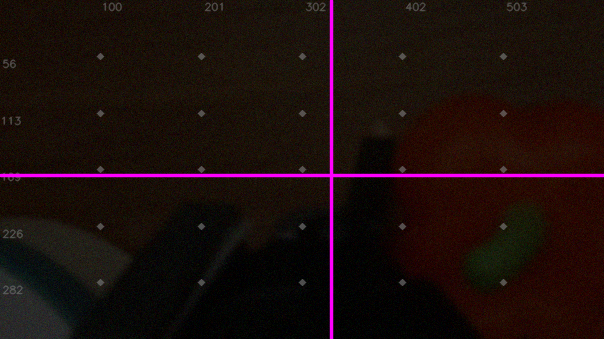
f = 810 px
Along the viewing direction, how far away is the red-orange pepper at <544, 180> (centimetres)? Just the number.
13.3
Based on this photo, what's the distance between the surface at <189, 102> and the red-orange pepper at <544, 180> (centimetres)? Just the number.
11.0
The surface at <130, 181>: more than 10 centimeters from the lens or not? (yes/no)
Yes.
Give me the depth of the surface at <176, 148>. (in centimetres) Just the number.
21.7
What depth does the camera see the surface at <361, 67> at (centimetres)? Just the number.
20.4
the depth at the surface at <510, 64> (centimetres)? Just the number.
19.4
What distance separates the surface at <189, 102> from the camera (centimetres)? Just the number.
21.5
